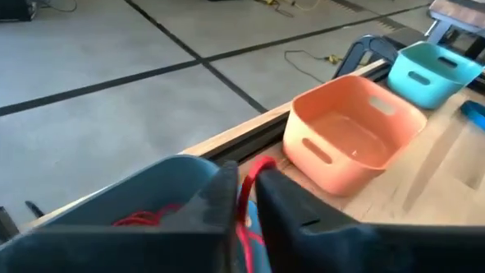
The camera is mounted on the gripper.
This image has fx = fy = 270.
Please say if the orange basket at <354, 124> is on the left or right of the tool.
Right
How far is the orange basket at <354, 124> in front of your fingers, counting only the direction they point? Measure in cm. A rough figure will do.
23 centimeters
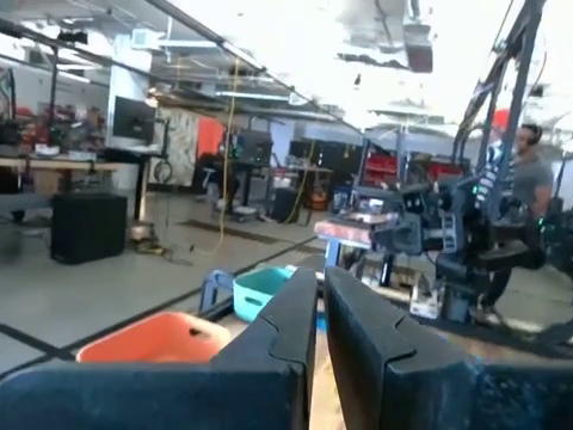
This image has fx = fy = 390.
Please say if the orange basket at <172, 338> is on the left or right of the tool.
Left
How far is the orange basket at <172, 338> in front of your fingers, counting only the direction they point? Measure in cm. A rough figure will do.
31 centimeters
